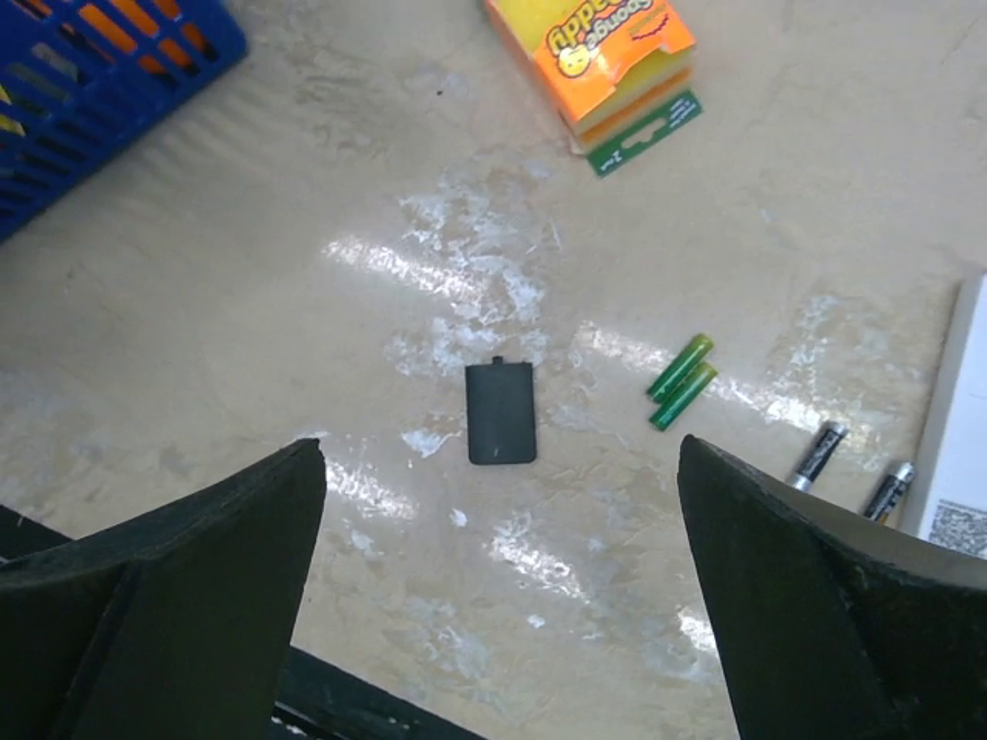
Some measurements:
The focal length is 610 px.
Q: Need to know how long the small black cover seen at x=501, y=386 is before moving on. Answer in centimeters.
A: 5.9 cm
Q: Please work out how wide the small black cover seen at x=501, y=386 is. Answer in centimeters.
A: 3.7 cm
